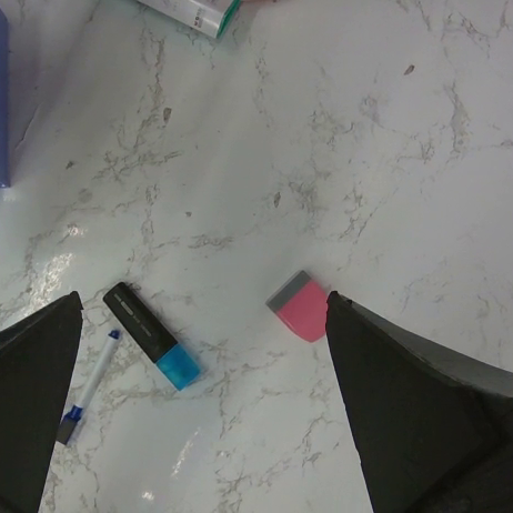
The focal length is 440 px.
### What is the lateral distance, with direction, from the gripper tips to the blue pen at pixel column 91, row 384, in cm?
9.9 cm to the left

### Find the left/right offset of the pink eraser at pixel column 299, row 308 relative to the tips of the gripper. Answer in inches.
3.1 in to the right

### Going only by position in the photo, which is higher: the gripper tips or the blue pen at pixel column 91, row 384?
The gripper tips

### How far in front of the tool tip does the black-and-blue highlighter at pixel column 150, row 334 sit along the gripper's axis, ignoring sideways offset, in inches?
About 4.1 in

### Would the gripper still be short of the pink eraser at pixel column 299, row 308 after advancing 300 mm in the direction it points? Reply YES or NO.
NO

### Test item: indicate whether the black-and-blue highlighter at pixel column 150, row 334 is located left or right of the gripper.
Left

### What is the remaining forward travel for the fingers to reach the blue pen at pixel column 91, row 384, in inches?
About 2.9 in

